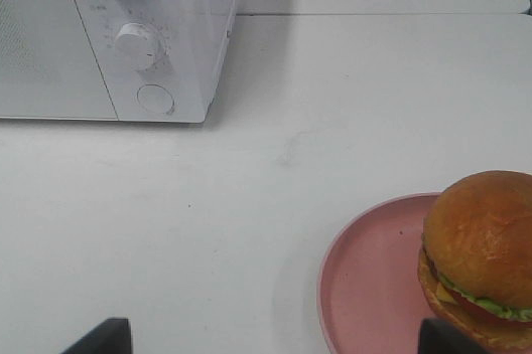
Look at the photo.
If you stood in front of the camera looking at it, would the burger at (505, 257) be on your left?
Yes.
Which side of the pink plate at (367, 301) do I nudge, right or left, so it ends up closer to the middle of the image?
Right.
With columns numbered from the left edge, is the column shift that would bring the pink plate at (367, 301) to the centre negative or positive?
Negative.
